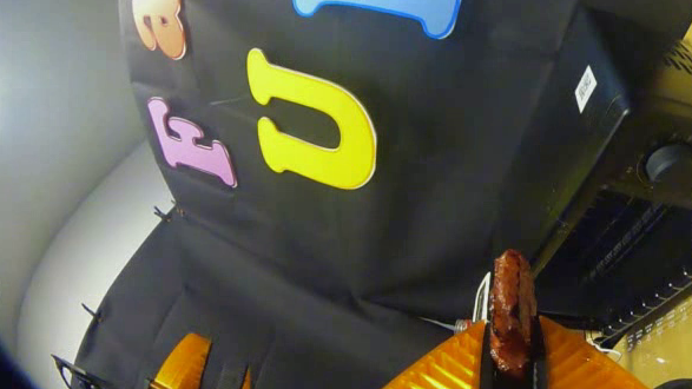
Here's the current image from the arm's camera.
The nearer to the camera, of the point at [678, 167] and the point at [496, 376], is the point at [496, 376].
The depth at the food located at [512, 310] is 0.102 meters.
Relative to the camera, the point at [511, 116] sits at a depth of 0.512 meters.
Of the point at [258, 27] and the point at [483, 377], the more distant from the viewpoint is the point at [258, 27].
Measured from the camera, the point at [210, 171] is 1.000 meters away.
In this image, the depth of the point at [453, 156] is roughly 0.616 meters.
